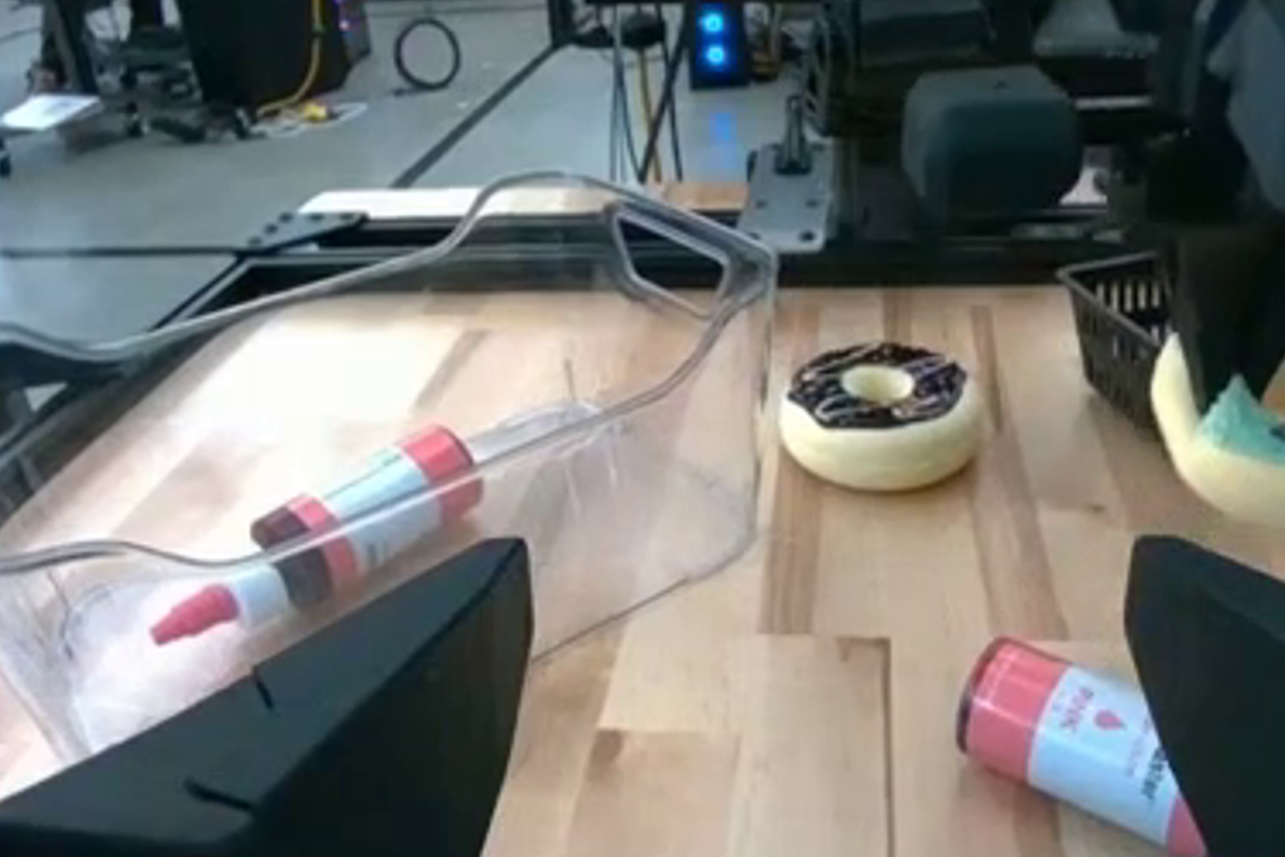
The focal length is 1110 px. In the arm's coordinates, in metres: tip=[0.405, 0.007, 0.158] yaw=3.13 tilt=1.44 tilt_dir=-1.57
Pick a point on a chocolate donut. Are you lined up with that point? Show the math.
Chocolate donut: pixel (878, 416)
Spot straight below the gripper: below the image
Offset right in the image ≈ 0.036 m
Offset up in the image ≈ 0.286 m
Image right, in the arm's axes = (cos(yaw), sin(yaw)) = (cos(3.13), sin(3.13)) = (-1.000, 0.012)
Image up, in the arm's axes = (-sin(yaw), cos(yaw)) = (-0.012, -1.000)
Move = offset right · image right + offset up · image up = 0.036 · (-1.000, 0.012) + 0.286 · (-0.012, -1.000) = (-0.039, -0.286) m
New position = tip + move = (0.405, 0.007) + (-0.039, -0.286) = (0.366, -0.279) m
Length of the move = √((-0.039)² + (-0.286)²) = 0.289 m
Lined up (within 0.02 m)? 0.289 ≥ 0.02, so no
